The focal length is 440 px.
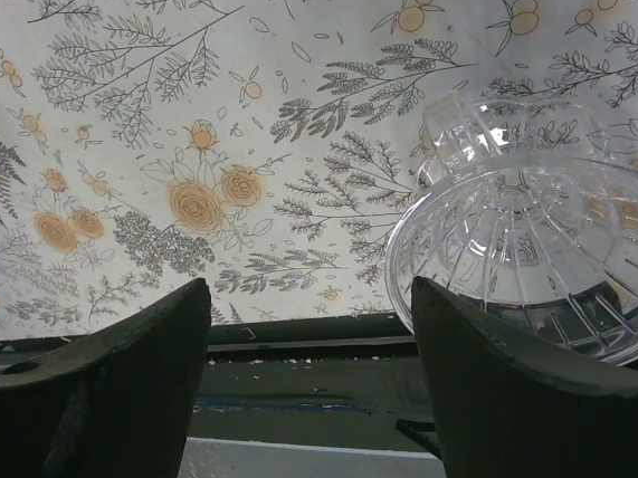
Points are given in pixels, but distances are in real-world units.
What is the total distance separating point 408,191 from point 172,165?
15.1cm

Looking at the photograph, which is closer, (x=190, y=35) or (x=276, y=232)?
(x=190, y=35)

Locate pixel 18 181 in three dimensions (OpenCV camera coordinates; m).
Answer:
(-0.234, -0.045, 0.334)

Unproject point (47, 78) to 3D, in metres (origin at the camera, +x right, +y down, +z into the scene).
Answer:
(-0.172, -0.102, 0.271)

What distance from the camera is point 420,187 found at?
243 mm

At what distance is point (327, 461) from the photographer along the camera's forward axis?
17.32 inches

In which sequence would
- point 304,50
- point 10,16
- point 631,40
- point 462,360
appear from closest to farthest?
1. point 462,360
2. point 631,40
3. point 304,50
4. point 10,16

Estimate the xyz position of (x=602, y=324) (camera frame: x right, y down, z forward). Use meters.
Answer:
(0.157, 0.047, 0.242)

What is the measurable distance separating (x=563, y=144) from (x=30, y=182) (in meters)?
0.36

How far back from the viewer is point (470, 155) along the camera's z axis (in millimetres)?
225

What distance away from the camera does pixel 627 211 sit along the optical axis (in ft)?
0.70

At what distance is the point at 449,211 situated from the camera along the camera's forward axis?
0.24 meters

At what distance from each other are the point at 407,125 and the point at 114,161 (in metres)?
0.20

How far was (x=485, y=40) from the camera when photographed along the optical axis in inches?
7.61

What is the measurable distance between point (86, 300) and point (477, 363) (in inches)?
15.72

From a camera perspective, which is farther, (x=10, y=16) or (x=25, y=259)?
(x=25, y=259)

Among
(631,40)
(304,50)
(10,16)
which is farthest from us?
(10,16)

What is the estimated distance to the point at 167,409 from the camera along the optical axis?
106 mm

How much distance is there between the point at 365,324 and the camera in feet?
1.05

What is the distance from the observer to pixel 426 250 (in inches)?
10.06

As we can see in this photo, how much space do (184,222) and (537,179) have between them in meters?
0.23

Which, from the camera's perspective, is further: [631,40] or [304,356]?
[304,356]

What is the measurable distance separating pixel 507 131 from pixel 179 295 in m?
0.17
